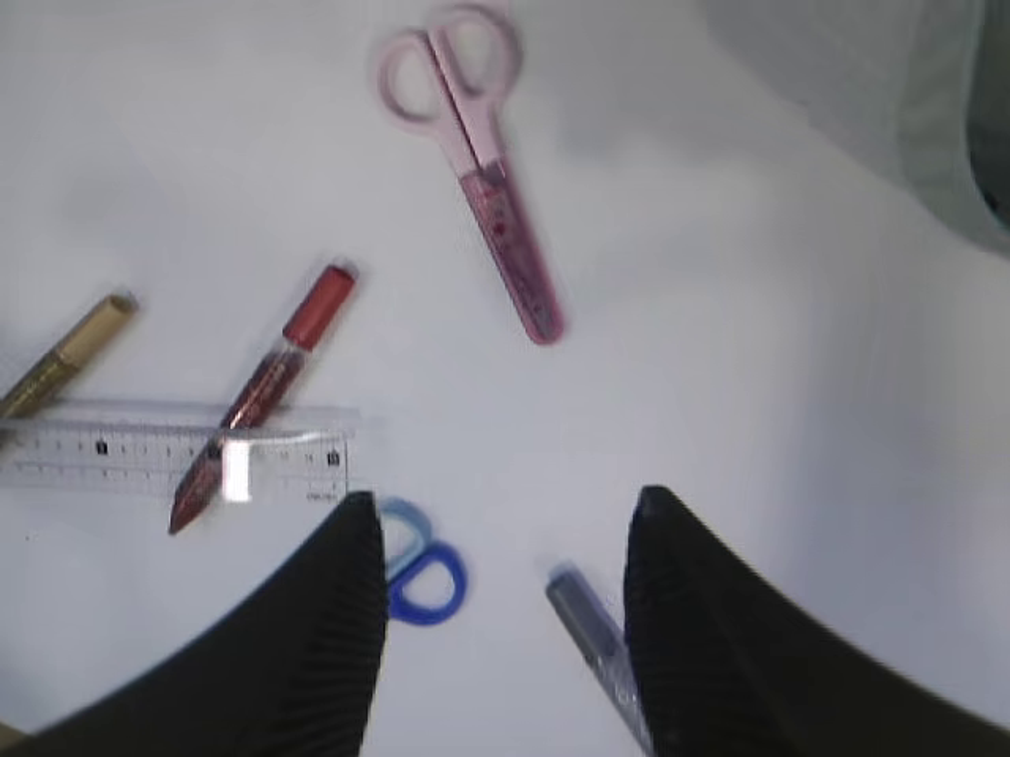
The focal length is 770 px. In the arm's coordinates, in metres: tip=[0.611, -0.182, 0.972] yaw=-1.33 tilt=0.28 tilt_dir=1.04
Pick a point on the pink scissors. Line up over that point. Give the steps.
Pink scissors: pixel (482, 158)
Where the gripper would land: (586, 312)
Gap right in the picture ~ -0.041 m
Gap up in the picture ~ 0.056 m
Picture right, in the arm's axes = (cos(yaw), sin(yaw)) = (cos(-1.33), sin(-1.33)) = (0.238, -0.971)
Picture up, in the arm's axes = (-sin(yaw), cos(yaw)) = (0.971, 0.238)
Move = gap right * picture right + gap up * picture up = -0.041 * (0.238, -0.971) + 0.056 * (0.971, 0.238) = (0.045, 0.053) m
New position = tip + move = (0.611, -0.182) + (0.045, 0.053) = (0.656, -0.129) m
Distance to move = sqrt(0.045**2 + 0.053**2) = 0.070 m
Lined up already (within 0.02 m)? 0.070 >= 0.02, so no
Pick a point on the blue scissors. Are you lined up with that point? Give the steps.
Blue scissors: pixel (414, 576)
Where the gripper would land: (586, 312)
Gap right in the picture ~ -0.067 m
Gap up in the picture ~ -0.109 m
Picture right, in the arm's axes = (cos(yaw), sin(yaw)) = (cos(-1.33), sin(-1.33)) = (0.238, -0.971)
Picture up, in the arm's axes = (-sin(yaw), cos(yaw)) = (0.971, 0.238)
Move = gap right * picture right + gap up * picture up = -0.067 * (0.238, -0.971) + (-0.109) * (0.971, 0.238) = (-0.122, 0.039) m
New position = tip + move = (0.611, -0.182) + (-0.122, 0.039) = (0.489, -0.143) m
Distance to move = sqrt((-0.122)**2 + 0.039**2) = 0.128 m
Lined up (within 0.02 m)? 0.128 >= 0.02, so no
